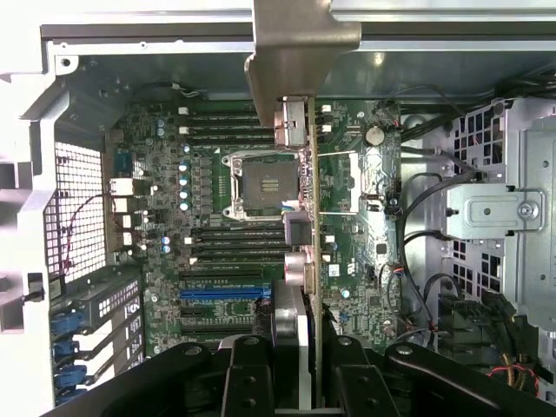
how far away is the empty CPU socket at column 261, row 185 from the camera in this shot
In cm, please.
Approximately 36.7 centimeters

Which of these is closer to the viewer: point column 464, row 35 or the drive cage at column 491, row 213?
Point column 464, row 35

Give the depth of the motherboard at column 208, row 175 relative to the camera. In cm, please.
Approximately 36.5 centimeters

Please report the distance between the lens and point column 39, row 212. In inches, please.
Approximately 8.6 inches

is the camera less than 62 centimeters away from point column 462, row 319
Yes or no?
Yes

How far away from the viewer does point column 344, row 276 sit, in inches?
Approximately 14.8 inches

